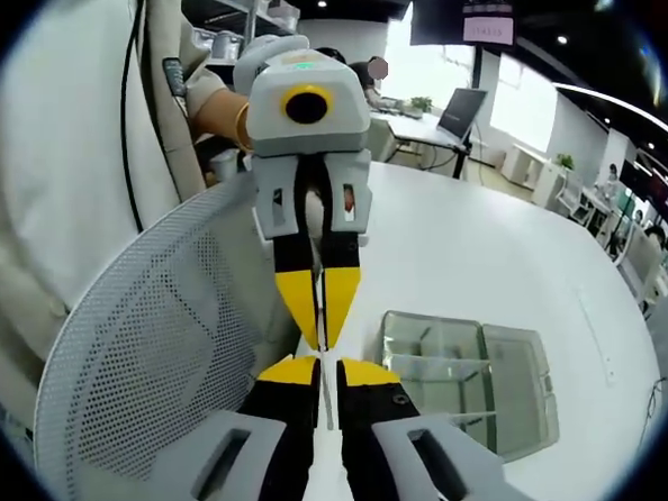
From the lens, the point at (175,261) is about 16.5 cm away.
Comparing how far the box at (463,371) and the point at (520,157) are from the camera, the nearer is the box at (463,371).
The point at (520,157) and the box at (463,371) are 467.2 cm apart.
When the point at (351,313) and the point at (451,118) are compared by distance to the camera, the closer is the point at (351,313).
